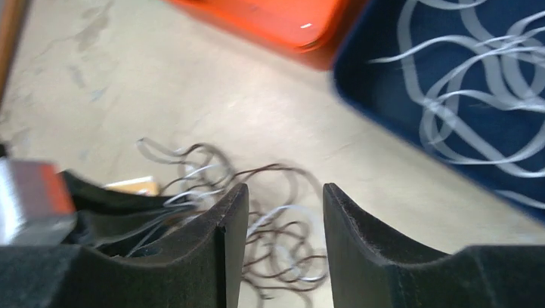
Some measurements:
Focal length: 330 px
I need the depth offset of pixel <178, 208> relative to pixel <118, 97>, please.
-7.5 centimetres
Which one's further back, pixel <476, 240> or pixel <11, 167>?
pixel <476, 240>
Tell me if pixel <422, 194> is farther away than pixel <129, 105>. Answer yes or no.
no
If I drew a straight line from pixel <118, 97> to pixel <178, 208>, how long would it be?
15.9 centimetres
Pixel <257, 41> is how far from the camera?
28.0 centimetres
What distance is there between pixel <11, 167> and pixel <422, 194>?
24.7 centimetres
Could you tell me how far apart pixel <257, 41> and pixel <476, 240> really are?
22.9 centimetres
